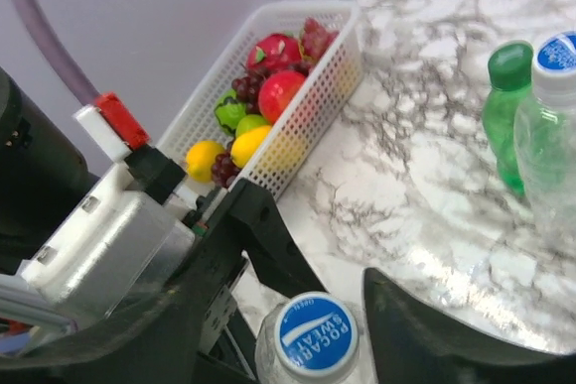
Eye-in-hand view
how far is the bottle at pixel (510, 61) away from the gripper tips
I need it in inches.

9.4 inches

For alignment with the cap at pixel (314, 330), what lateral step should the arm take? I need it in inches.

right by 0.4 inches

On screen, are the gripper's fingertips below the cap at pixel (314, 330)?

no

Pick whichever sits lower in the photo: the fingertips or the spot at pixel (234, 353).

the spot at pixel (234, 353)

